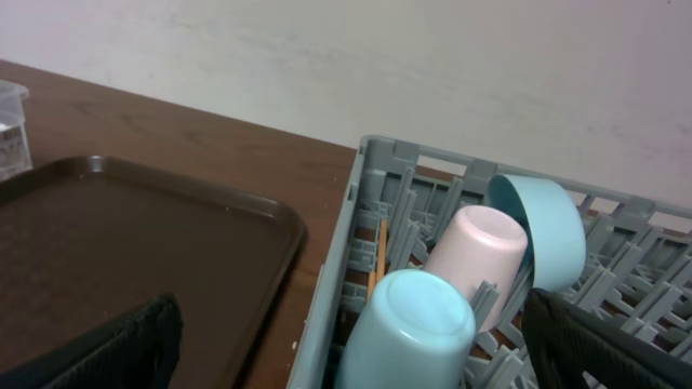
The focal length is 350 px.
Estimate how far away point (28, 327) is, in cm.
24.3
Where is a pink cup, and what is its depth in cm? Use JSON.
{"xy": [477, 254], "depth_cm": 25.7}
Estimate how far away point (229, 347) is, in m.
0.260
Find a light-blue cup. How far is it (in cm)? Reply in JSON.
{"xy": [409, 344], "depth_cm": 16.9}
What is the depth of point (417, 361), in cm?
16.9
